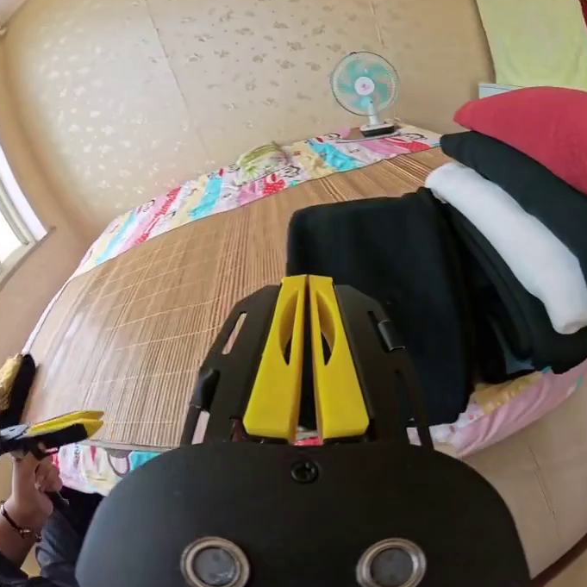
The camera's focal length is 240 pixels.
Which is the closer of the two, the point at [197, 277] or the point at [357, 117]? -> Closer: the point at [197, 277]
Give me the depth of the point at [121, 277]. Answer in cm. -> Around 79 cm.
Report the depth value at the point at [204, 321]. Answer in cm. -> Roughly 50 cm.
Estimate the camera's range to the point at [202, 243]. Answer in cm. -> Maybe 76 cm.
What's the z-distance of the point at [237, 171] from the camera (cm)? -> 128 cm from the camera.
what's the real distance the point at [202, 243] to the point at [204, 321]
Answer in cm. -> ~36 cm
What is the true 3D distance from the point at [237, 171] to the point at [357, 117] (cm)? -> Somewhere around 85 cm.
